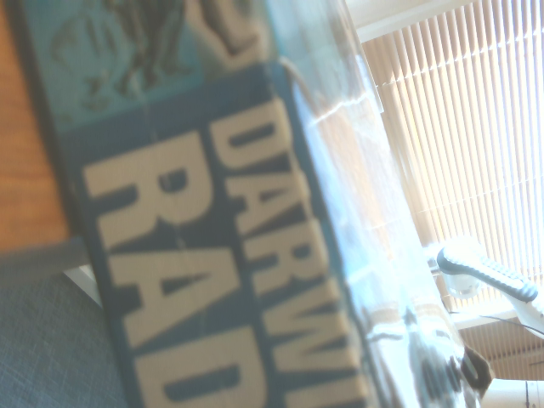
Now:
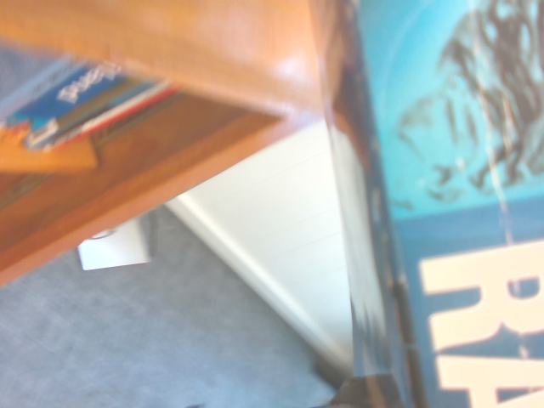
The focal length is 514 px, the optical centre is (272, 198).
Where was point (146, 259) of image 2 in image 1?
out of view
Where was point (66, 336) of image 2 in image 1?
out of view
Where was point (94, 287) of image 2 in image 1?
out of view
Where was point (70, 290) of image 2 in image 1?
out of view
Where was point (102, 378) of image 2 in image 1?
out of view
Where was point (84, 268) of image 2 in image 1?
out of view
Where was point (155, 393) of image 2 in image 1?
out of view
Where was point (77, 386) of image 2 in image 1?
out of view
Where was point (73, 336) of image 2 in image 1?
out of view
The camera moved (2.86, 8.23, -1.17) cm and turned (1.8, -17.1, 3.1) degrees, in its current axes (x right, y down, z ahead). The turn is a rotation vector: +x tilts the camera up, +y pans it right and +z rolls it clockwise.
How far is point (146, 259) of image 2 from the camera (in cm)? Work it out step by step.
In image 1: out of view, so can't triangulate
Depth by eye ≈ 168.6 cm
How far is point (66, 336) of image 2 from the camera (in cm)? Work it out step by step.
In image 1: out of view, so can't triangulate
Depth by eye ≈ 135.4 cm
